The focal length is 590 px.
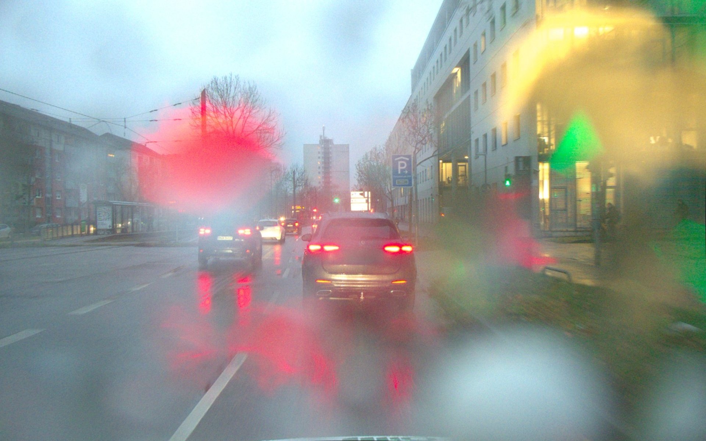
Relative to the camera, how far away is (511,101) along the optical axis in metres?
35.3

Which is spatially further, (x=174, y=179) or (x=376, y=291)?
(x=174, y=179)

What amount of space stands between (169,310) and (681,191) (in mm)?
30512

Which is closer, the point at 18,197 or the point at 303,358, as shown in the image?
the point at 303,358

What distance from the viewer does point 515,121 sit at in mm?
34782

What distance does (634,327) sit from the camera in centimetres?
664

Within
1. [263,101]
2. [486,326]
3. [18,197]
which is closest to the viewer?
[486,326]

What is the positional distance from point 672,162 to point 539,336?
29625 mm

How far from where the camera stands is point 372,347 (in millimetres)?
8690

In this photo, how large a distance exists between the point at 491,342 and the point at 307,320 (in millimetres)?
2673

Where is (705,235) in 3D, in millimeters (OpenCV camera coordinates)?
(15966, 807, 27339)

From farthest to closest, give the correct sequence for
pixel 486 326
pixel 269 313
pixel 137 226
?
pixel 137 226
pixel 269 313
pixel 486 326

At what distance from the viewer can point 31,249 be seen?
32.0m

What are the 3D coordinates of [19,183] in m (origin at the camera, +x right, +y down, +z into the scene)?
(-20.42, -1.88, 35.72)

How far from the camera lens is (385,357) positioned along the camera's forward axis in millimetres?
8597

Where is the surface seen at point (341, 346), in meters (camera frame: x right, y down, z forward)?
(-0.25, 1.80, 8.63)

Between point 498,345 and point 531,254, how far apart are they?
7449 millimetres

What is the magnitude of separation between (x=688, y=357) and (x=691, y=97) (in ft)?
106

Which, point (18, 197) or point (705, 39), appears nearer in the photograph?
point (705, 39)

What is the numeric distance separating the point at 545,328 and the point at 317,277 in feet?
10.9

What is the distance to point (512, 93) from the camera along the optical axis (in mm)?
35282

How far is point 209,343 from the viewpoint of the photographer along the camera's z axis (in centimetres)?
735

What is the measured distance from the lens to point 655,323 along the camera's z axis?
662cm
